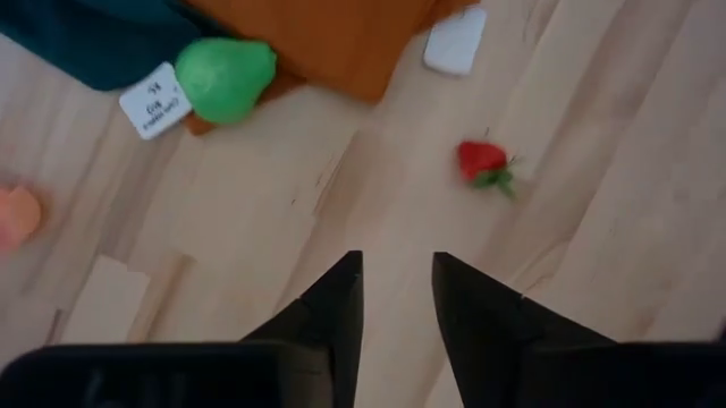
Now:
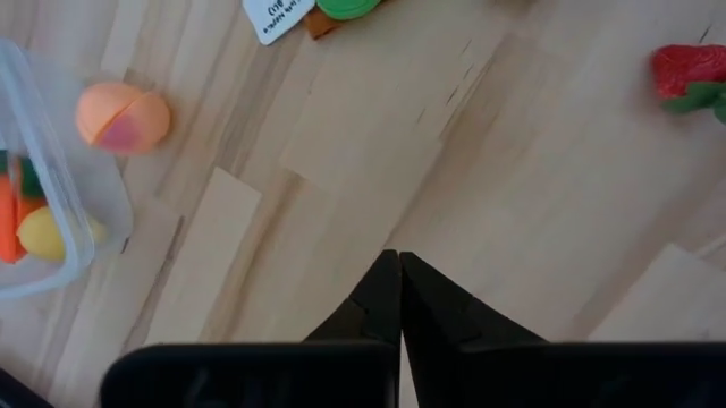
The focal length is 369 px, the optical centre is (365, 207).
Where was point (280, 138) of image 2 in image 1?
[167, 224]
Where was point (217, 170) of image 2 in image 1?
[101, 258]
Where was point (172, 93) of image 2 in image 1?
[43, 186]
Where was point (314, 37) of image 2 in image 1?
[194, 134]
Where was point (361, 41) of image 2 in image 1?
[237, 137]
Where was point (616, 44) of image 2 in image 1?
[434, 139]
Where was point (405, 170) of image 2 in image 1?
[287, 243]
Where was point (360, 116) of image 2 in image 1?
[242, 200]
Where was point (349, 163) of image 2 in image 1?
[236, 241]
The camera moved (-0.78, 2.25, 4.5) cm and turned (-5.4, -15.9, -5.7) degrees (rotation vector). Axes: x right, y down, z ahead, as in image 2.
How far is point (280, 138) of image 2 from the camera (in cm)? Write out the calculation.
In image 1: (167, 224)
Lens distortion: small
Corrected for the turn = (167, 224) rotated by (5.4, 15.9, 5.7) degrees = (285, 176)
Disparity in y = 176 − 138 = 38 px
Pixels from centre = 176 − 207 = -31 px
Depth = (focal length × move down − pixels from centre × move ahead) ÷ disparity = (369 × 2.25 − (-31) × 4.5) ÷ 38 = (830.25 − (-139.5)) ÷ 38 = 969.75 ÷ 38 = 25.5 cm
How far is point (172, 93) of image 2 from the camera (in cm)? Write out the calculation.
In image 1: (43, 186)
Lens distortion: small
Corrected for the turn = (43, 186) rotated by (5.4, 15.9, 5.7) degrees = (193, 135)
Disparity in y = 135 − 93 = 42 px
Pixels from centre = 135 − 207 = -72 px
Depth = (focal length × move down − pixels from centre × move ahead) ÷ disparity = (369 × 2.25 − (-72) × 4.5) ÷ 42 = (830.25 − (-324)) ÷ 42 = 1154.25 ÷ 42 = 27.5 cm
